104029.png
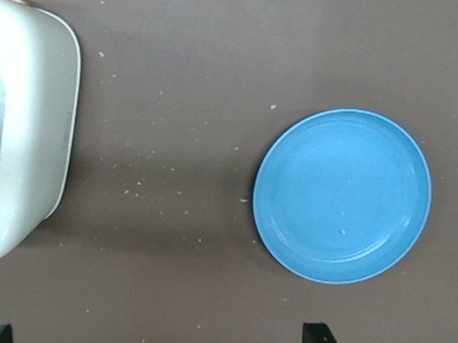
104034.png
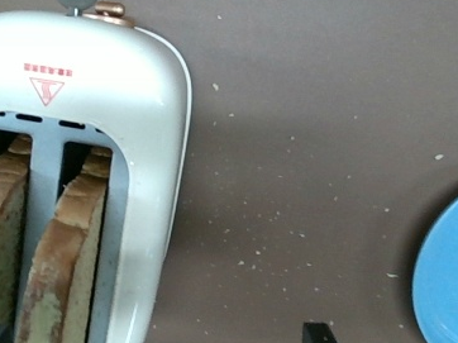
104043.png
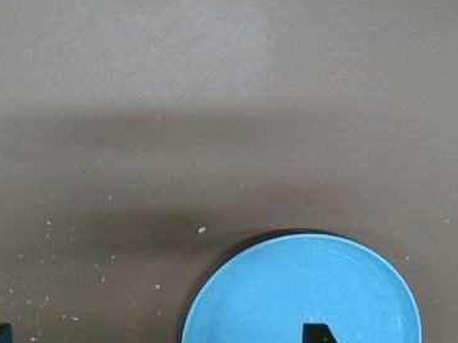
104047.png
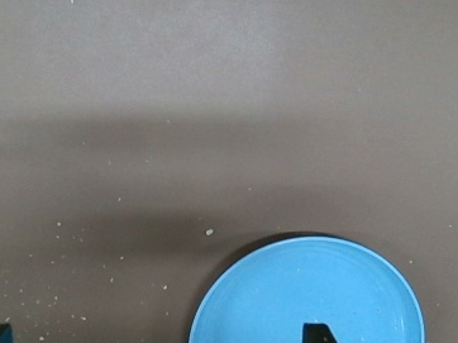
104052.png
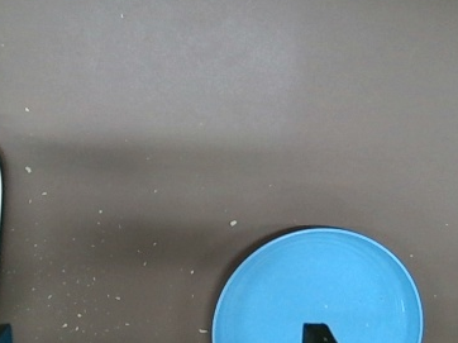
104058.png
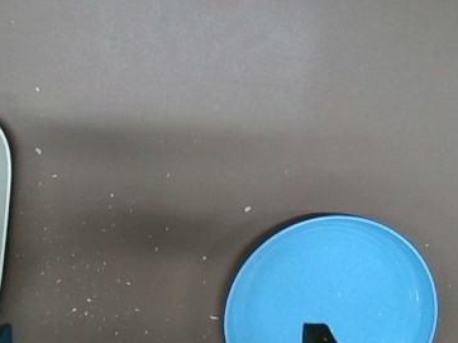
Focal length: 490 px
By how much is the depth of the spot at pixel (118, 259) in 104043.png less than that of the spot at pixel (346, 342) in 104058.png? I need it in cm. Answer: 8.6
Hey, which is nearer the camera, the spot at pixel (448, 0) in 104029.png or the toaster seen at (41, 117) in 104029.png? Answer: toaster seen at (41, 117) in 104029.png
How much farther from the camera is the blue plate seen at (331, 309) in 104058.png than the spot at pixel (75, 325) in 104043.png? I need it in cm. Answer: 7.1
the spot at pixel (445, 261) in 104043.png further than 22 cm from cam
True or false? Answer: True
